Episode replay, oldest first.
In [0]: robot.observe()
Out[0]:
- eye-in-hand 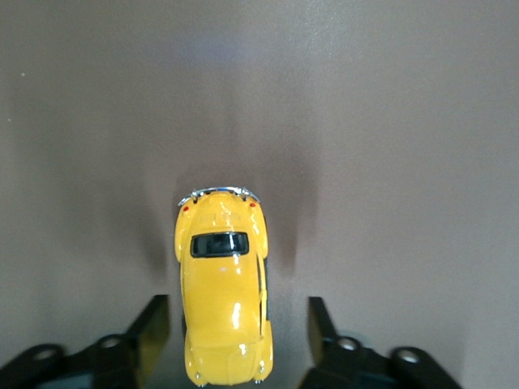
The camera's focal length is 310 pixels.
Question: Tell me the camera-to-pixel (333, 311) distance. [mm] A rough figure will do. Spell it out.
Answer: One hundred eighty-five millimetres.

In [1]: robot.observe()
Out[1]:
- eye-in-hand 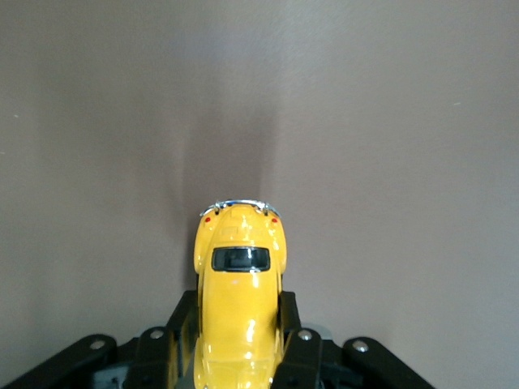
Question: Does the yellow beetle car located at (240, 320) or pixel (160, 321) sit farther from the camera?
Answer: Pixel (160, 321).

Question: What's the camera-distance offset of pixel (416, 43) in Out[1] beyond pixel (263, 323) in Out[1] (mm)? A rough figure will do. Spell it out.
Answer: Sixty-three millimetres.

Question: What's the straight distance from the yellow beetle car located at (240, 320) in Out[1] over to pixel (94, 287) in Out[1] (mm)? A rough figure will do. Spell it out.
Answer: One hundred sixteen millimetres.

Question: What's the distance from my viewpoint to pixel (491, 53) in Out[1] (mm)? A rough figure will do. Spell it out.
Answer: Two hundred nine millimetres.

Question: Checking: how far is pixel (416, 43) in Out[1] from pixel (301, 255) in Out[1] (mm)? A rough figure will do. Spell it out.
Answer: One hundred fifty-seven millimetres.

